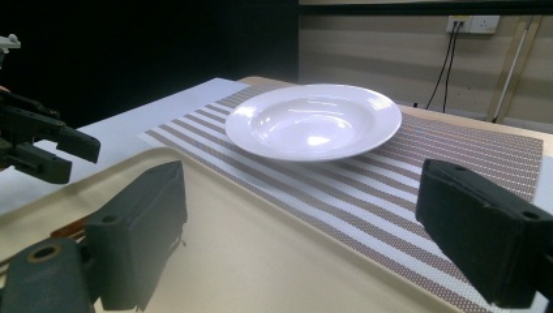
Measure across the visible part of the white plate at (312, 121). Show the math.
Real size ~ 20.2 cm
Edge pixels: (226, 123), (401, 123)
Size in pixels = 401 - 226 = 175 px
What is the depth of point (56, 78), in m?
0.643
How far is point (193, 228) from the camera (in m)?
0.248
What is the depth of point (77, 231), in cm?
25.2
